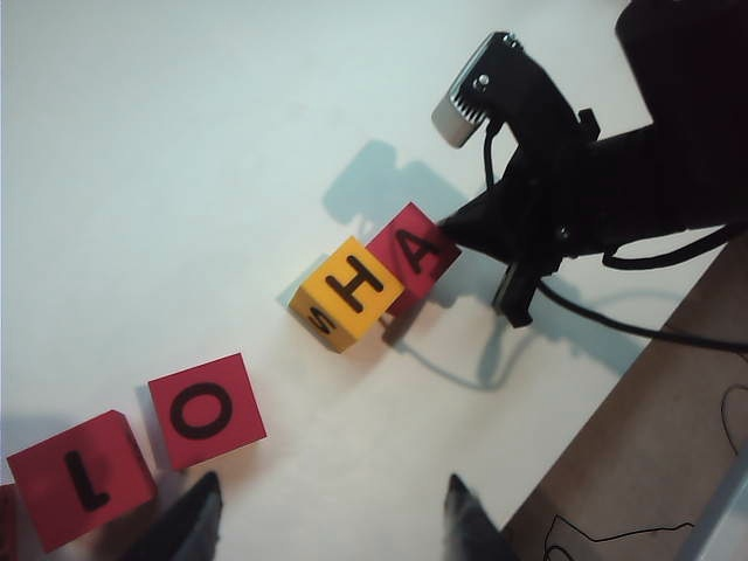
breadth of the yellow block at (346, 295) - 48 millimetres
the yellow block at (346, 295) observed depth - 327 millimetres
